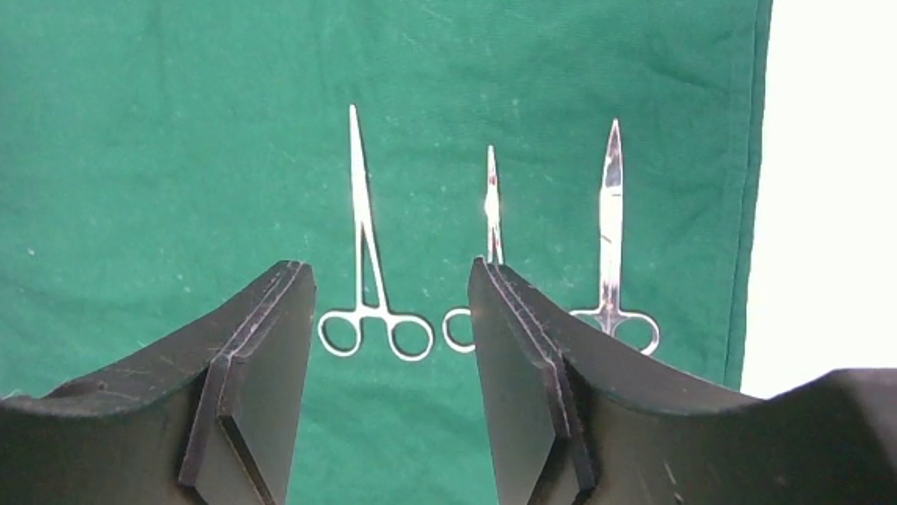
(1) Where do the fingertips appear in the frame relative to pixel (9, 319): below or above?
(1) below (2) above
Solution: 2
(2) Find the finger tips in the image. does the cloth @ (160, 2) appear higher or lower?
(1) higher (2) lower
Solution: 1
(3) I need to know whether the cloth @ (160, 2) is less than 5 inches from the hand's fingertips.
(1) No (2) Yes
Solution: 1
